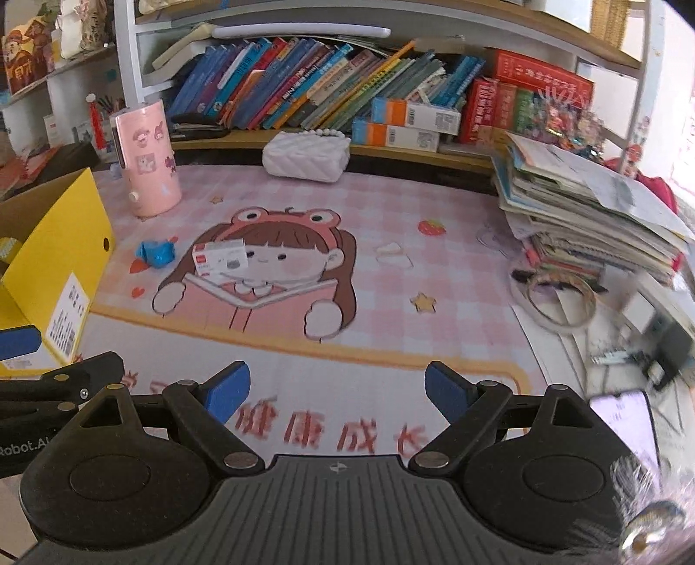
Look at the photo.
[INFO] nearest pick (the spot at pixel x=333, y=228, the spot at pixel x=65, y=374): The spot at pixel x=65, y=374
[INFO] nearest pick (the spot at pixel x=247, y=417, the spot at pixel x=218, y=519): The spot at pixel x=218, y=519
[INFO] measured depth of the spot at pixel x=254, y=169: 20 inches
